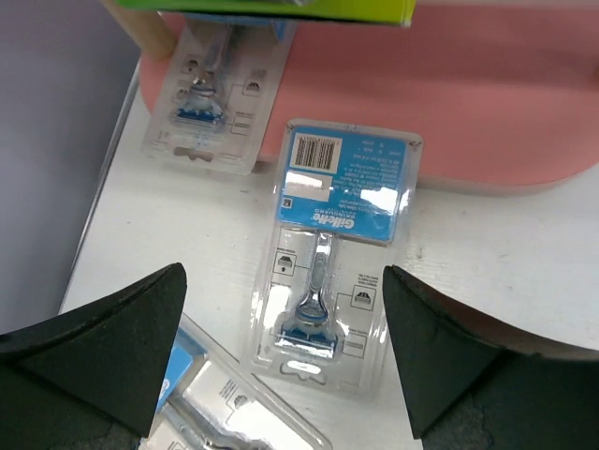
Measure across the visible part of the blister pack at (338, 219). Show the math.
Actual size ≈ 19.3 cm
Edge pixels: (308, 384), (355, 126)
Apparent size = √((355 - 308)² + (384 - 126)²) = 262 px
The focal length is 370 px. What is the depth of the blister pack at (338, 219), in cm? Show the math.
Distance from the camera = focal length · actual size / apparent size = 370 · 19.3 / 262 = 27.3 cm
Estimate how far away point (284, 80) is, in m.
0.30
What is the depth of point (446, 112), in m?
0.27
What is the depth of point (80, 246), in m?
0.34
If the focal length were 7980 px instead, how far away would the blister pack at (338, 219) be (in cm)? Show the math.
Distance from the camera = focal length · actual size / apparent size = 7980 · 19.3 / 262 = 587.8 cm
